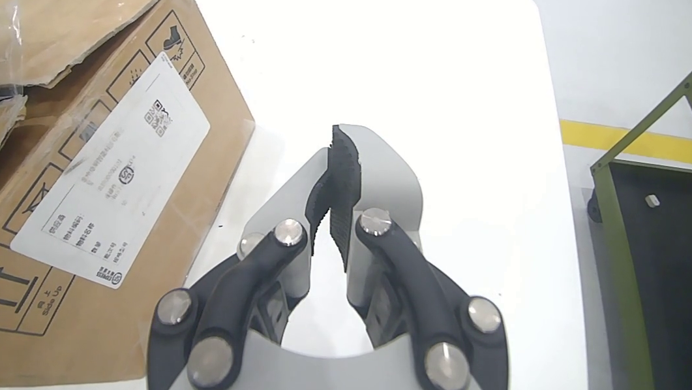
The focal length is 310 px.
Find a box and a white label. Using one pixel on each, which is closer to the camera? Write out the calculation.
Box: at (80, 184), depth ≈ 15.3 cm
White label: at (114, 184), depth ≈ 17.3 cm
Compare the depths: 15.3 < 17.3
Closer: box
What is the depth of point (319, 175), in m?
0.111
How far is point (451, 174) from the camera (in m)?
0.284
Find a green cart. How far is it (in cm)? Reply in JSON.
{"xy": [666, 274], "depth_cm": 64.0}
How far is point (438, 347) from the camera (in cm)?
5.8
